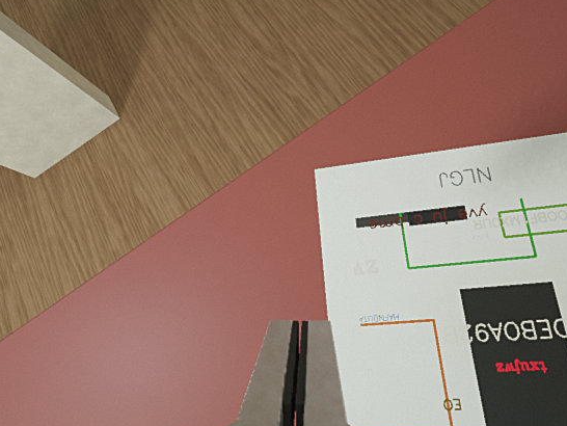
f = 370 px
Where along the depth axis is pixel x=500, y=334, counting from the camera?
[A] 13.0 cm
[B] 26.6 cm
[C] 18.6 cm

C

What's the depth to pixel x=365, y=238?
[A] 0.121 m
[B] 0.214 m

B

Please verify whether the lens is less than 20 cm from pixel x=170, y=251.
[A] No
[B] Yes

A

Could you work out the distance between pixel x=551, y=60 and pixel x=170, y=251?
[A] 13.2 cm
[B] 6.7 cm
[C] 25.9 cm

C

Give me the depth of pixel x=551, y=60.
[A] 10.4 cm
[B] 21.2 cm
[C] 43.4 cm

B

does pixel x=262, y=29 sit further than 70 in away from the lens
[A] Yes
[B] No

B

